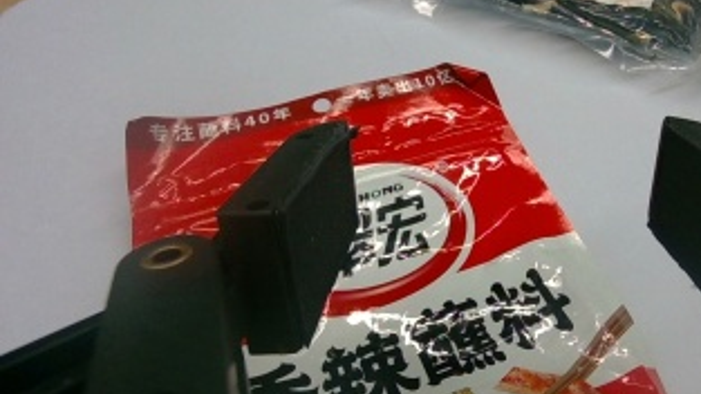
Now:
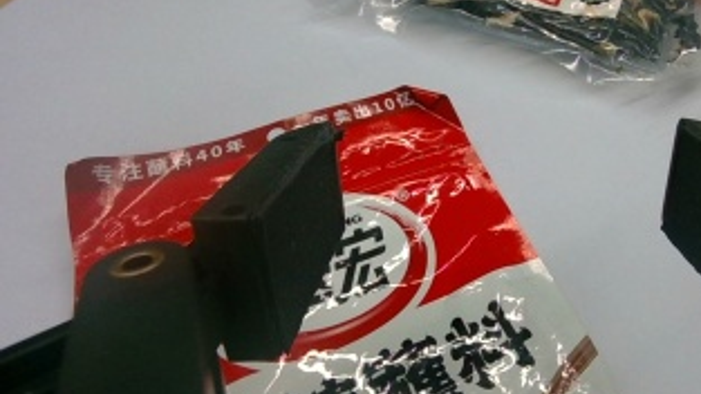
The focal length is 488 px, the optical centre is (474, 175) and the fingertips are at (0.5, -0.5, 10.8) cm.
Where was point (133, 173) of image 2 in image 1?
[185, 134]
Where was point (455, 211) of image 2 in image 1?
[494, 184]
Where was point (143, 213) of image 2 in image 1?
[194, 173]
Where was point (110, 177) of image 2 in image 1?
[165, 137]
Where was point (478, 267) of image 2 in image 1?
[516, 237]
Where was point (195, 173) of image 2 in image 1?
[244, 137]
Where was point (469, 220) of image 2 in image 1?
[507, 193]
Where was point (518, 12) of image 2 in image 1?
out of view
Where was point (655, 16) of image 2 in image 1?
[688, 9]
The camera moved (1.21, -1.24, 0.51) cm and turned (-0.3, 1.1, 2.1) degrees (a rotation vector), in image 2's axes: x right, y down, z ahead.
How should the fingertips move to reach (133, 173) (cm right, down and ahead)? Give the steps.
Same point in image 1: (185, 134)
Lens distortion: small
With the camera's turn undone = (185, 134) rotated by (0.3, -1.1, -2.1) degrees = (171, 142)
Shift in x = 171 - 133 = 38 px
Pixels from centre = 171 - 474 = -303 px
Depth = (focal length · move right - pixels from centre · move ahead) / shift = (488 · 1.21 - (-303) · 0.51) / 38 = (590.48 - (-154.53)) / 38 = 745.01 / 38 = 19.6 cm
Right of the camera ≈ -13.9 cm
Down from the camera ≈ -0.1 cm
From the fingertips = (right, down, depth) - fingertips = (-13.9, -0.1, 19.6) - (0.5, -0.5, 10.8) = (-14.4, 0.4, 8.8) cm
Between the fingers? no
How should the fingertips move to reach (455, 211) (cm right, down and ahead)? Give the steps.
Same point in image 1: (494, 184)
Lens distortion: small
With the camera's turn undone = (494, 184) rotated by (0.3, -1.1, -2.1) degrees = (485, 181)
Shift in x = 485 - 455 = 30 px
Pixels from centre = 485 - 474 = 11 px
Depth = (focal length · move right - pixels from centre · move ahead) / shift = (488 · 1.21 - 11 · 0.51) / 30 = (590.48 - 5.61) / 30 = 584.87 / 30 = 19.5 cm
Right of the camera = (x - centre x) · depth / focal length = (455 - 474) · 19.5 / 488 = -0.8 cm
Down from the camera = (y - centre y) · depth / focal length = (211 - 175) · 19.5 / 488 = 1.4 cm
From the fingertips = (right, down, depth) - fingertips = (-0.8, 1.4, 19.5) - (0.5, -0.5, 10.8) = (-1.3, 1.9, 8.7) cm
Between the fingers? no
